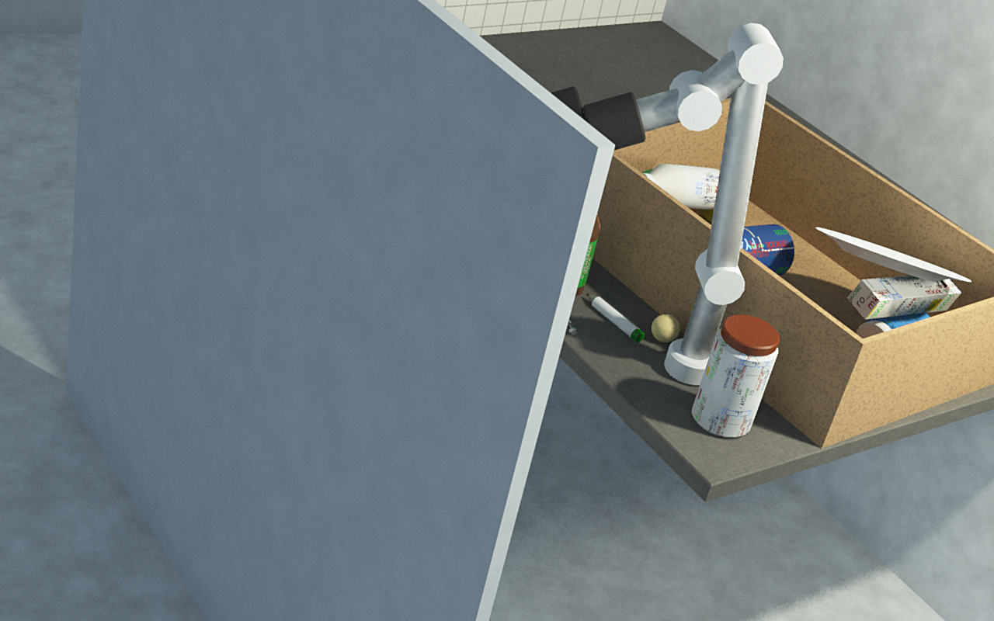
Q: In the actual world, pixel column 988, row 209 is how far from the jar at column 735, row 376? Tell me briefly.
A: About 0.89 m.
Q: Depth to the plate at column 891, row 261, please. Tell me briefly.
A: Depth: 2.03 m.
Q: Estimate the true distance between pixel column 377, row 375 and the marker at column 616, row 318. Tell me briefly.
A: I'd say 0.44 m.
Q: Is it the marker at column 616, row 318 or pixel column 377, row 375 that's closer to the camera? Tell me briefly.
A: Pixel column 377, row 375, it seems.
